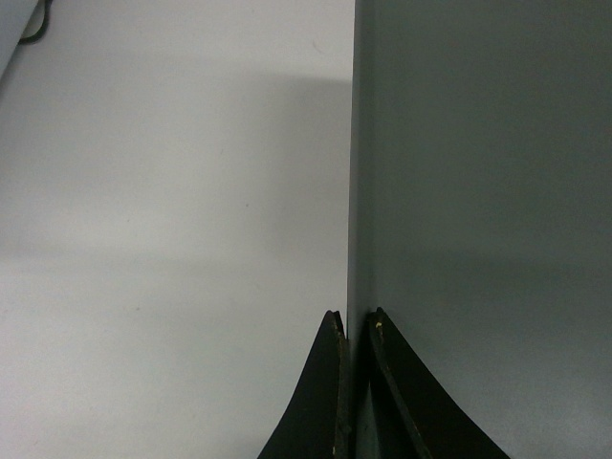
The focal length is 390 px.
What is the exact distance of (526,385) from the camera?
0.331 ft

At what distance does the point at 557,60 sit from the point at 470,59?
32 millimetres

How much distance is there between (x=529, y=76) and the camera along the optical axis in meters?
0.137

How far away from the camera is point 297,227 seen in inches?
9.31

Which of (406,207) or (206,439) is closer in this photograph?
(406,207)

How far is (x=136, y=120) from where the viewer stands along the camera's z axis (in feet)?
0.856

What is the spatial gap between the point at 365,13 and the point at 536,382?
13.1 cm

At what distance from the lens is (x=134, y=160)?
0.809ft

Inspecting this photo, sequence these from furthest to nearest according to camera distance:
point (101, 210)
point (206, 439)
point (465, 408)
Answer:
point (101, 210) > point (206, 439) > point (465, 408)

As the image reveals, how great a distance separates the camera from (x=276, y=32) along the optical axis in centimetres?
30.4

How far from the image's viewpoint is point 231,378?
19.8 centimetres

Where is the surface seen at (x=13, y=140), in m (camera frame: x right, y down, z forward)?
(-0.194, -0.062, 0.246)

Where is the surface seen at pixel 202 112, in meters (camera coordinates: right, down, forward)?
(-0.079, -0.086, 0.267)

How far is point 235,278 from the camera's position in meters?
0.220

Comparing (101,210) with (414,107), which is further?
(101,210)

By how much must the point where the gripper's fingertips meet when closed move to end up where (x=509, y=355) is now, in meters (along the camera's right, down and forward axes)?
(0.043, 0.009, 0.003)

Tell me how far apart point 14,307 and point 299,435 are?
0.694 feet

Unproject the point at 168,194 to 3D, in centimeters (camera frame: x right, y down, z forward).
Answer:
(-9.1, -2.6, 23.8)

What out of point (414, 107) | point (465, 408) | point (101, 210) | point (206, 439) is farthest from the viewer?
point (101, 210)

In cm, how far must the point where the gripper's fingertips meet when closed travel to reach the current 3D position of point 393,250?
2.8

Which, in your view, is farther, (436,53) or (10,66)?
(10,66)

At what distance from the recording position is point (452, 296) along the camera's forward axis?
0.353 feet

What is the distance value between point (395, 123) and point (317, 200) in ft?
0.392

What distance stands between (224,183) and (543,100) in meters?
0.176

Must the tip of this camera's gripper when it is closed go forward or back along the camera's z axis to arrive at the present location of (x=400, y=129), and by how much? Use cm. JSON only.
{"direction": "forward", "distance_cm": 2.9}

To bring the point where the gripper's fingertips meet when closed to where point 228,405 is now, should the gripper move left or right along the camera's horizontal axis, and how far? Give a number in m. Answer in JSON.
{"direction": "left", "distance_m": 0.053}

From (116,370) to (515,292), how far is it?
0.189 m
